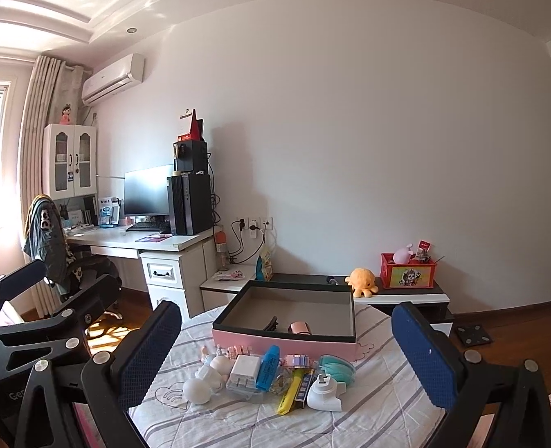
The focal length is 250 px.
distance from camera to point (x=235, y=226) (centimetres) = 172.6
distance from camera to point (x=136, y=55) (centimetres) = 163.0
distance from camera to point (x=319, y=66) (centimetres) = 145.3
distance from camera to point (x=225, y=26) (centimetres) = 154.3
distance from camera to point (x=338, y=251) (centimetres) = 160.1
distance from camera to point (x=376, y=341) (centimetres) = 45.1
